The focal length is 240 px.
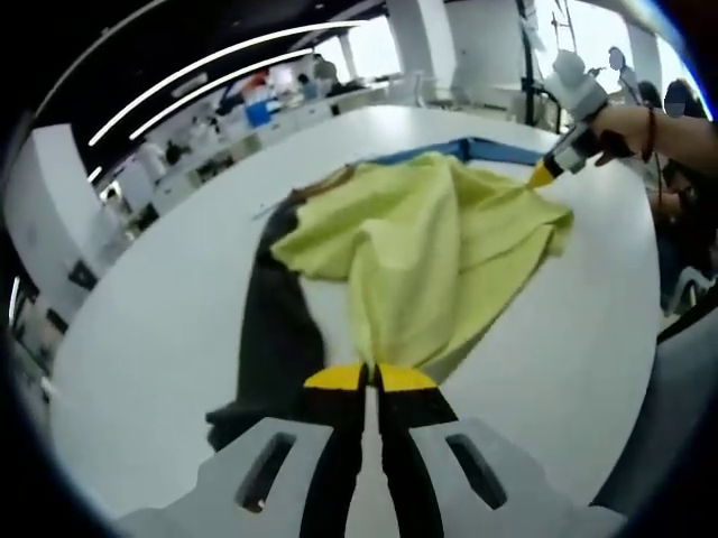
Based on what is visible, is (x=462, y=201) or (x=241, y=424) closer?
(x=241, y=424)

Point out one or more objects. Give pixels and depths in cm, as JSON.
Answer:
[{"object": "dark sleeve", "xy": [276, 337], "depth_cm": 19.3}, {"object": "yellow garment", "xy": [432, 252], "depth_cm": 18.1}]

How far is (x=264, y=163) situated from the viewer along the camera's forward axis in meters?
0.648

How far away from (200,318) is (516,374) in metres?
0.339

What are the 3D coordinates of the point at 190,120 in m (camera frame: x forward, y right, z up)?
(3.617, -4.150, 3.355)

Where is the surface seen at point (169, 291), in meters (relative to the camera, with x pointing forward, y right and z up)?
(0.303, -0.340, -0.048)

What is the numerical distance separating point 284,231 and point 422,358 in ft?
0.801

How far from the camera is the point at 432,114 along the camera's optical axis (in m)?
0.662

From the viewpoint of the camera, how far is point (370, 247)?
0.579ft

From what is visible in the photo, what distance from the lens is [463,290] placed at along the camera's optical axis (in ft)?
0.637

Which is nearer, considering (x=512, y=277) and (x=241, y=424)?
(x=241, y=424)

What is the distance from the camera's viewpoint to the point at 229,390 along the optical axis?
0.564 feet

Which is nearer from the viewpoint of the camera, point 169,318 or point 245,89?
point 169,318

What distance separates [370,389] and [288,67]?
6287mm

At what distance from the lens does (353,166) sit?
1.360 ft

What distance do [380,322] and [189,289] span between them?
32.1 cm

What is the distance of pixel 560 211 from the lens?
224 mm

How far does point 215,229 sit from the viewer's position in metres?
0.407
